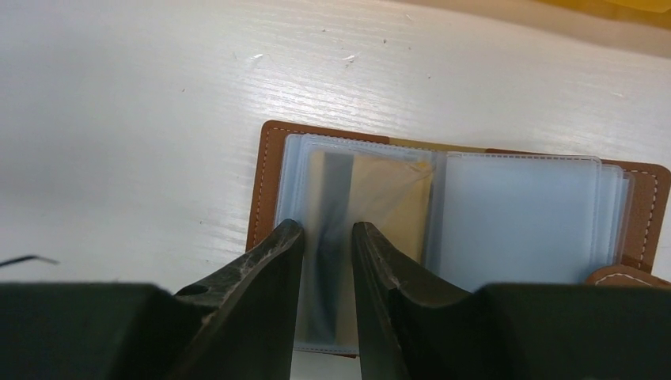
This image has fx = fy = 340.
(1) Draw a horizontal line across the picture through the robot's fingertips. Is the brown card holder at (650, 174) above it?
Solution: yes
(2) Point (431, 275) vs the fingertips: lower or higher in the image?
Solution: lower
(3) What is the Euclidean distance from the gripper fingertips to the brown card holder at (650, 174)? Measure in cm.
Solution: around 15 centimetres
